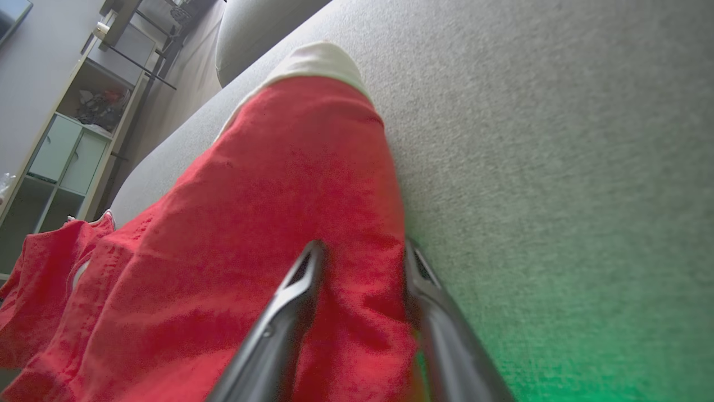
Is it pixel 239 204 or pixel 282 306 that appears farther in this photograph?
pixel 239 204

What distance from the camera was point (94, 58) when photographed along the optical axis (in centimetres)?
188.8

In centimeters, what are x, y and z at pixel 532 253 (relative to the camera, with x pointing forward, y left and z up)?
(9.1, -5.7, -1.7)

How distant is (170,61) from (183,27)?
1.033ft

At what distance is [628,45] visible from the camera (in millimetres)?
95

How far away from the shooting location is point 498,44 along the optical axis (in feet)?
0.411

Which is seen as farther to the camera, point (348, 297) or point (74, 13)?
point (74, 13)

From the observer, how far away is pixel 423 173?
12.3 cm

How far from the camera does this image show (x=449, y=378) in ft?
0.201

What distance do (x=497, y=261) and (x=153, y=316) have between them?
127 millimetres

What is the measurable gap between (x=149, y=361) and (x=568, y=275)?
5.76 inches

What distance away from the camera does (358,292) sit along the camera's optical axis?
0.090 m

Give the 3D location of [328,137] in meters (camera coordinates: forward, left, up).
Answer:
(0.106, 0.010, 0.024)

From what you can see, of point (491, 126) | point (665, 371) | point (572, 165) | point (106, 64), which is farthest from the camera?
point (106, 64)

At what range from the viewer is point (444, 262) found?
10.6 cm

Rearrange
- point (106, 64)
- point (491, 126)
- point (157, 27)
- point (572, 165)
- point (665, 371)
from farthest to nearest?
point (157, 27), point (106, 64), point (491, 126), point (572, 165), point (665, 371)

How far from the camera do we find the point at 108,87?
206.4 centimetres

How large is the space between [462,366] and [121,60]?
114.18 inches

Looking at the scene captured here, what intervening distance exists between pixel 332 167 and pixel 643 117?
103mm

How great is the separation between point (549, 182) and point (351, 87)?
0.263 ft

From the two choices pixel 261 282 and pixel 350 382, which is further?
pixel 261 282

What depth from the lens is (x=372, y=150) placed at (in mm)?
106

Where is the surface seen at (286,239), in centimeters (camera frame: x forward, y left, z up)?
(10.6, 2.7, -1.5)
